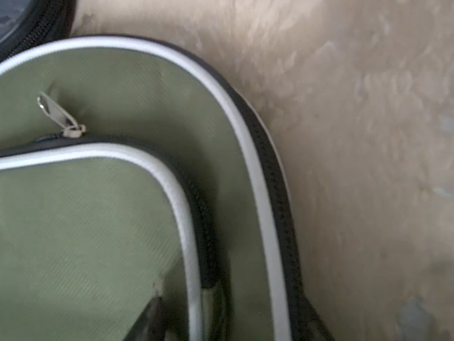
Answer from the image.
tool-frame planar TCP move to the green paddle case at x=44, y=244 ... left: 0.064 m and up: 0.013 m
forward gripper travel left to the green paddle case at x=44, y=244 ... 0.017 m
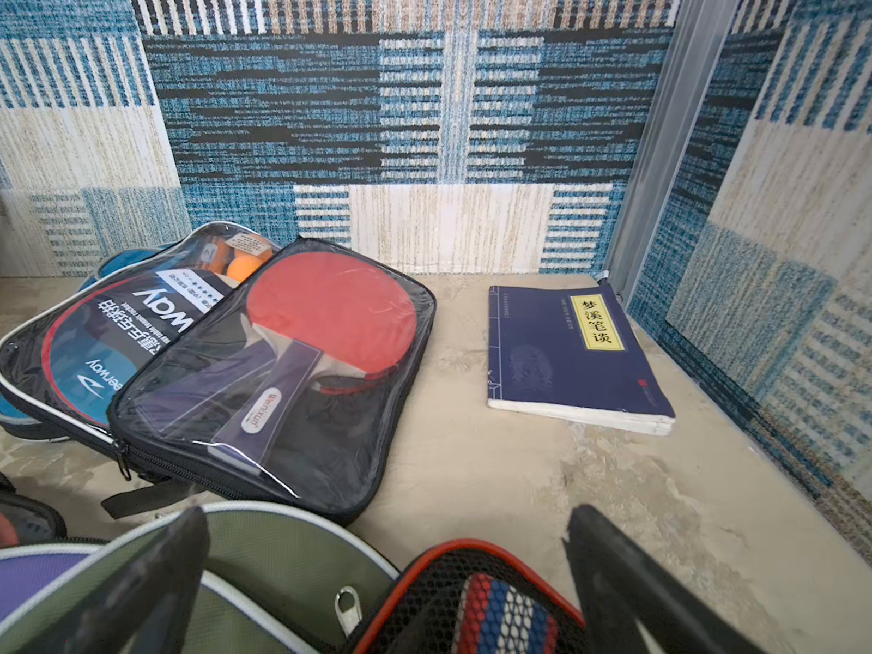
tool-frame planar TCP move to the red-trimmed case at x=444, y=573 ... right: 0.020 m and down: 0.051 m
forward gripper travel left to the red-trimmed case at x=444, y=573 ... 0.022 m
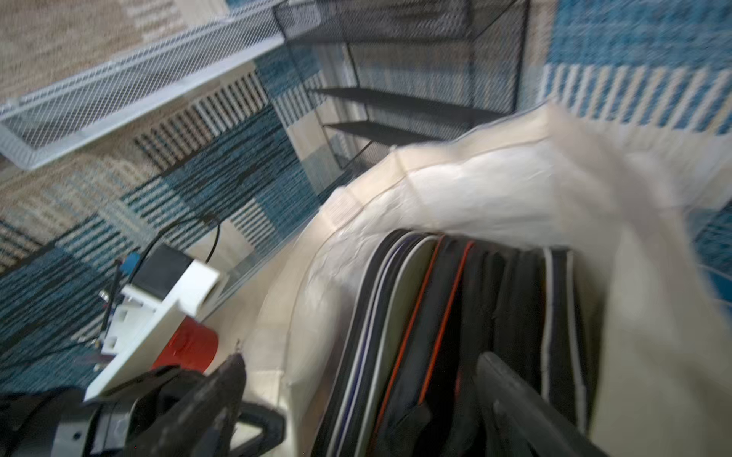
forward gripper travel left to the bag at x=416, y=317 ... 0.116 m
